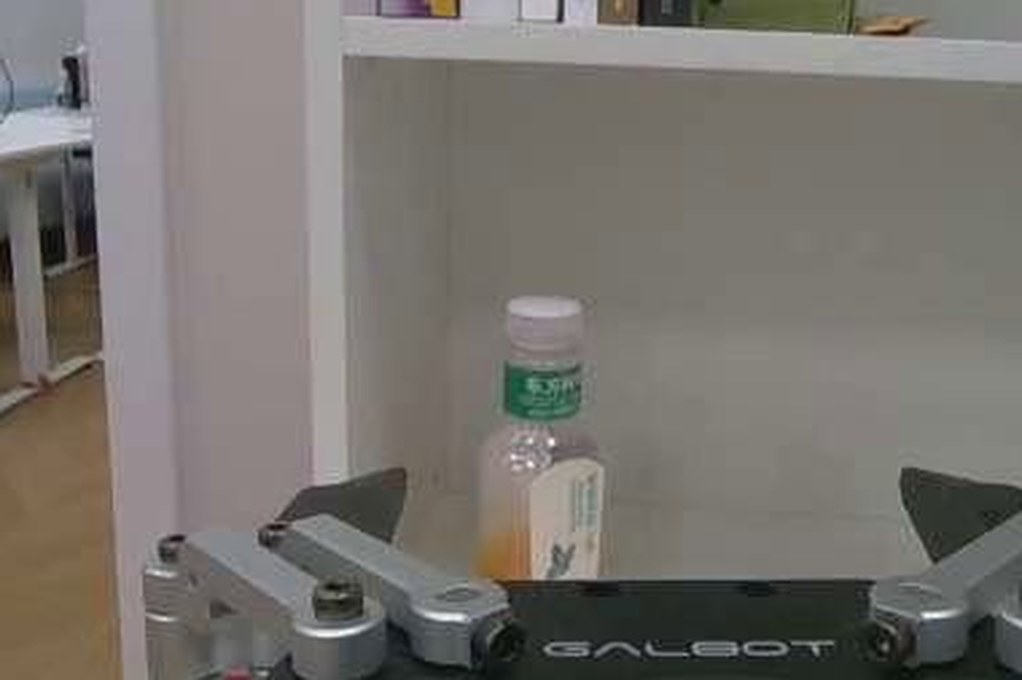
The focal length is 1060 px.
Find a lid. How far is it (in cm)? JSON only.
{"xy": [539, 323], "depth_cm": 53.2}
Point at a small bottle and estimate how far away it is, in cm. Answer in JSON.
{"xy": [539, 471], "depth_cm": 53.7}
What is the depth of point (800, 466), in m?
0.772
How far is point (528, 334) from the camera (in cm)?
53.5
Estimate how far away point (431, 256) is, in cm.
70.7
